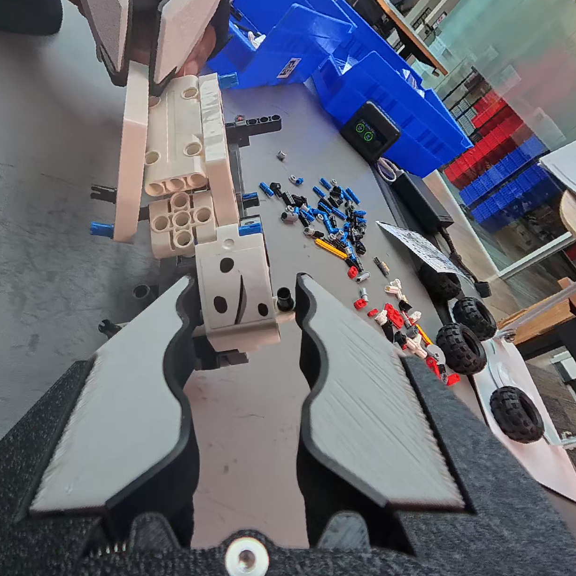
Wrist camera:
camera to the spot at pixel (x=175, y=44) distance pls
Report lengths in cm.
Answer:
15.7 cm
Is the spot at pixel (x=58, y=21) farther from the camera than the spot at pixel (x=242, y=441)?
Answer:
Yes
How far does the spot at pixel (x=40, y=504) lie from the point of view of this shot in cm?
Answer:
5.6 cm
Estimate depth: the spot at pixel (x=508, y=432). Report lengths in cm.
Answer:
38.2 cm
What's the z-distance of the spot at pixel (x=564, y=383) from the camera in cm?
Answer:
334.1 cm
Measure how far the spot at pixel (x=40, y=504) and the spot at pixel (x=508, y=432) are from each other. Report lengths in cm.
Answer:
42.7 cm
